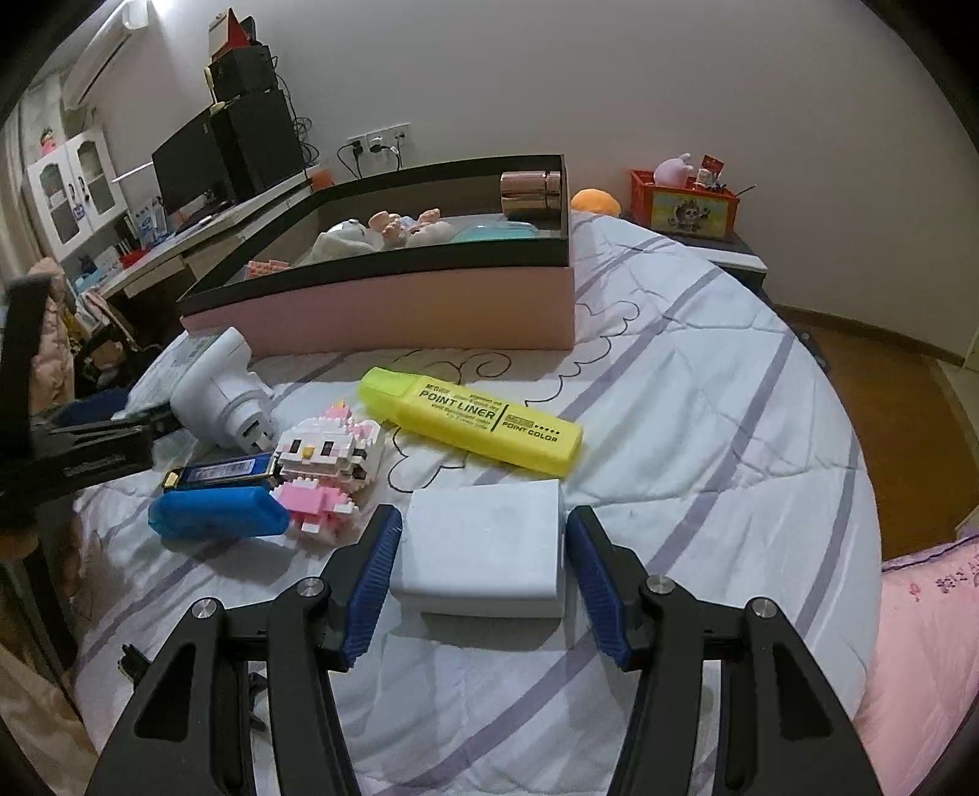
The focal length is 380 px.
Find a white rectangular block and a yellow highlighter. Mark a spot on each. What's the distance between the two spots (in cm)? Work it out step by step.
White rectangular block: at (481, 551), depth ≈ 10.2 cm
Yellow highlighter: at (457, 416), depth ≈ 14.6 cm
Gap in the image plane ≈ 3.9 cm
Depth gap = 14.6 − 10.2 = 4.4 cm
Total distance = √(gap in the image plane² + depth gap²) = √(3.9² + 4.4²) = 5.9 cm
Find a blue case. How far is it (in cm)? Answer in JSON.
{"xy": [229, 512], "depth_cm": 11.0}
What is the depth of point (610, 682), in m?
0.084
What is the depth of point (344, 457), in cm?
13.0
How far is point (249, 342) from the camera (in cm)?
21.9
